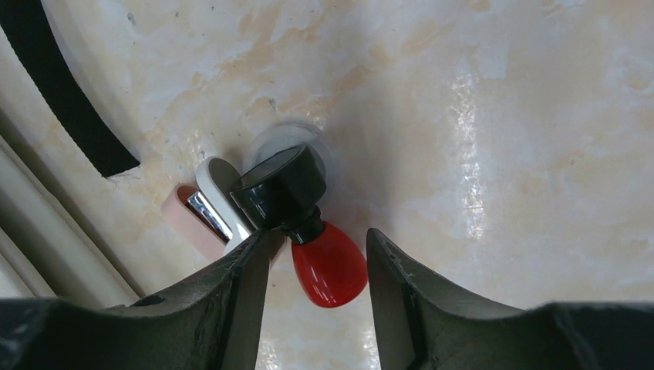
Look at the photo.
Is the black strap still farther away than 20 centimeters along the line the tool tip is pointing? No
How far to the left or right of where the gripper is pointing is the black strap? Left by 15.1 centimeters
